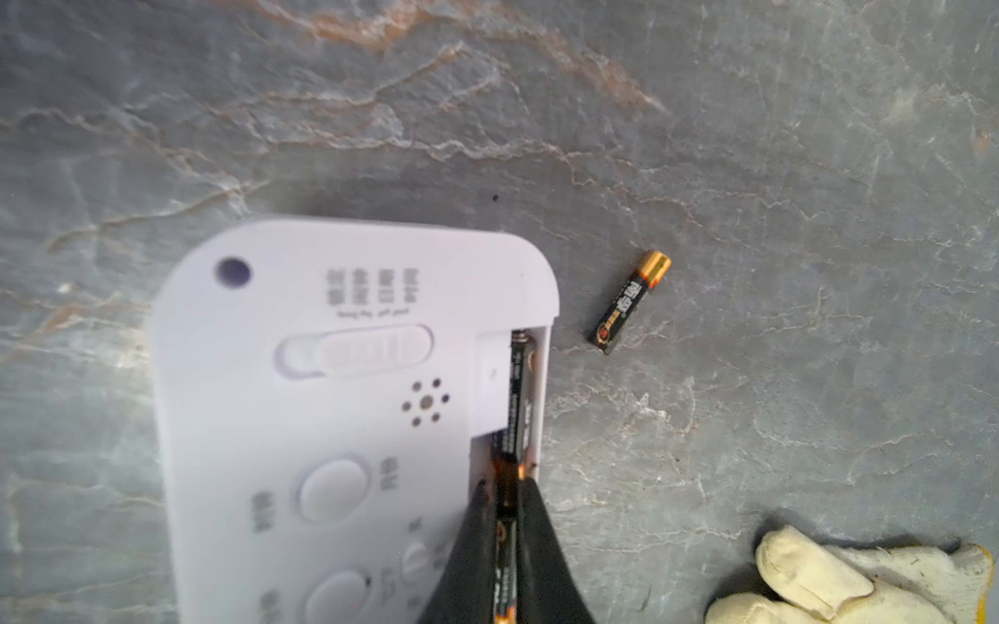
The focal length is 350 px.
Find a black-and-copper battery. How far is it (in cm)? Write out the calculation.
Pixel: (653, 267)
Opposite edges: (597, 346), (662, 254)
Size in pixels = sqrt((662 - 597)**2 + (346 - 254)**2) = 113 px
True size ~ 4.2 cm
Distance = focal length * true size / size in pixels = 350 * 4.2 / 113 = 13.0 cm
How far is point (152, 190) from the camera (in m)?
0.09
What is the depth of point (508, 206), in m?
0.12
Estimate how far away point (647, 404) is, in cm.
15.9
